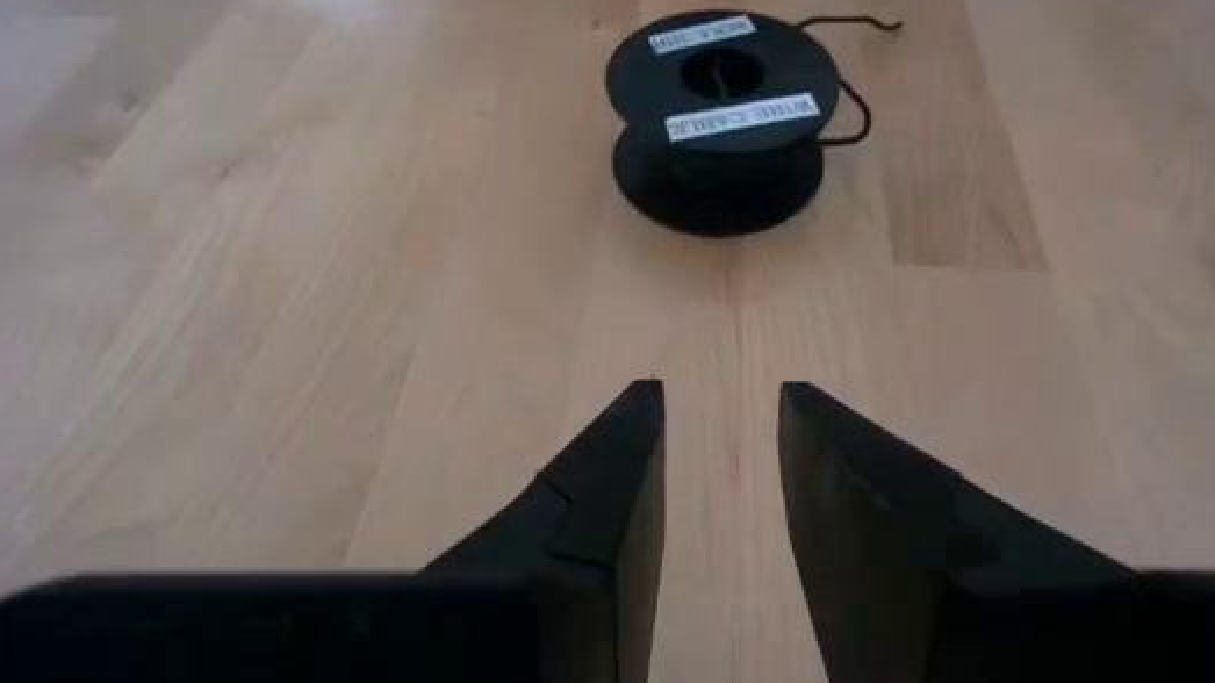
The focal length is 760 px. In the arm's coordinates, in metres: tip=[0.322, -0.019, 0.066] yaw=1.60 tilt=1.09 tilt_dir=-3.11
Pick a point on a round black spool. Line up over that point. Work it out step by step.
Round black spool: pixel (719, 184)
Spot straight below the gripper: (704, 591)
Error right in the image ≈ 0.008 m
Error up in the image ≈ 0.111 m
Image right, in the arm's axes = (cos(yaw), sin(yaw)) = (cos(1.60), sin(1.60)) = (-0.029, 1.000)
Image up, in the arm's axes = (-sin(yaw), cos(yaw)) = (-1.000, -0.029)
Move = error right × image right + error up × image up = 0.008 × (-0.029, 1.000) + 0.111 × (-1.000, -0.029) = (-0.111, 0.005) m
Goal = tip + move = (0.322, -0.019) + (-0.111, 0.005) = (0.211, -0.014) m
Length of the move = √((-0.111)² + 0.005²) = 0.111 m
Already lined up (within 0.02 m)? 0.111 ≥ 0.02, so no
